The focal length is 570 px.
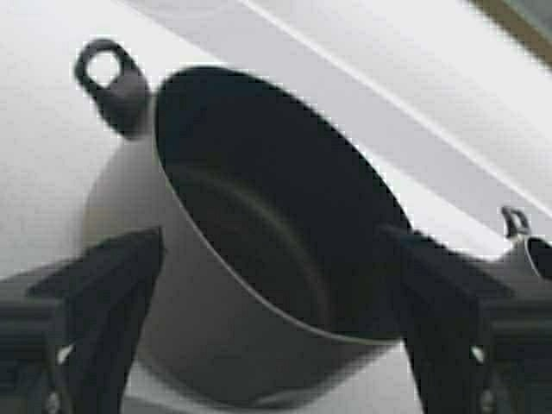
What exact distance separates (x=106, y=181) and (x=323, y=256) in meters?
0.245

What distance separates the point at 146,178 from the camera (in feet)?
1.240

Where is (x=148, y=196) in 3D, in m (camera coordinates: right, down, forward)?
(-0.084, -0.019, 0.374)

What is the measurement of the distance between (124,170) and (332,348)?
191 millimetres

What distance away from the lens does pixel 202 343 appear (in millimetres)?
412

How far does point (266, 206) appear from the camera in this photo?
591 millimetres

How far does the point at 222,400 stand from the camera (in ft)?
1.330

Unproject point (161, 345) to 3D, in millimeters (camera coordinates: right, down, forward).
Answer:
(-81, 86, 403)

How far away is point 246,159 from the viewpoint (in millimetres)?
571

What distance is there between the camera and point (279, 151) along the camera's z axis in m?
0.572

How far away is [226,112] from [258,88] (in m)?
0.037

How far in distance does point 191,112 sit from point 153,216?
0.547 feet

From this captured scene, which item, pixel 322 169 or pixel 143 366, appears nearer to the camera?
pixel 143 366

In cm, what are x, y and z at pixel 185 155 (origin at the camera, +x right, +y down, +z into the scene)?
(-8.6, -6.5, 53.8)

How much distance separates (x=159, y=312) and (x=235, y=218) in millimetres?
187

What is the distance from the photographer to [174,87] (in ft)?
1.526

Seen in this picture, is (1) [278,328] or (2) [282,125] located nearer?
(1) [278,328]

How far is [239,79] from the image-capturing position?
0.510 metres

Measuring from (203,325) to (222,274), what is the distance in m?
0.050

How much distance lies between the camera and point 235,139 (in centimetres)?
55.4
